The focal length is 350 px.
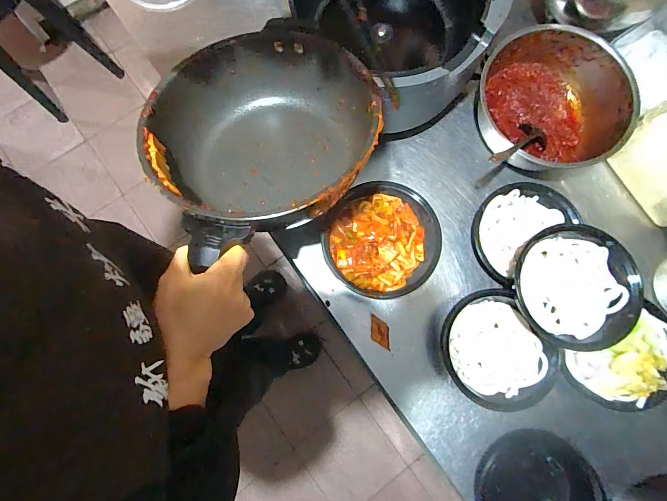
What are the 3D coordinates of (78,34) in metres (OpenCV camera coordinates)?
(-1.199, -1.014, 1.643)

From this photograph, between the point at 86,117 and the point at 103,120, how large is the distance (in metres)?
0.10

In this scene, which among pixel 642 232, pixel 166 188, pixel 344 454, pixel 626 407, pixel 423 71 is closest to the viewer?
pixel 166 188

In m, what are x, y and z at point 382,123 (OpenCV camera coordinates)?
(0.053, -0.138, 0.379)

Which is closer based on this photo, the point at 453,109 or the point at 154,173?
the point at 154,173

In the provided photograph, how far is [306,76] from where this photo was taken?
0.48m

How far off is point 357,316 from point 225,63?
16.78 inches

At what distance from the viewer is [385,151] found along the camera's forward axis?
0.64m

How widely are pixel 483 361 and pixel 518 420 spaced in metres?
0.11

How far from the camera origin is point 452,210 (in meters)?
0.62

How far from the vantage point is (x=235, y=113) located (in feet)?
1.69

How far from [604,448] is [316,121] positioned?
2.183 feet

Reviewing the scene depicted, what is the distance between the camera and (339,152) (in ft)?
1.64

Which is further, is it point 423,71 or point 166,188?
point 423,71

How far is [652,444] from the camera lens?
542 mm

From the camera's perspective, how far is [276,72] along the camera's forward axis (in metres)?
0.49

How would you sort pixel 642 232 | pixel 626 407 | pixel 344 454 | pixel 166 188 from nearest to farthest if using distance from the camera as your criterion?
1. pixel 166 188
2. pixel 626 407
3. pixel 642 232
4. pixel 344 454

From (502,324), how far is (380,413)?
968 mm

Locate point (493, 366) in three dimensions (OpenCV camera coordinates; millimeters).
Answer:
(249, 180, 541)

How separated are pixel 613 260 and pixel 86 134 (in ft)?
6.09

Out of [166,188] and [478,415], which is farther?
[478,415]

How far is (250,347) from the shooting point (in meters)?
1.30

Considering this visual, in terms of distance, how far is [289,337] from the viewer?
1.33m
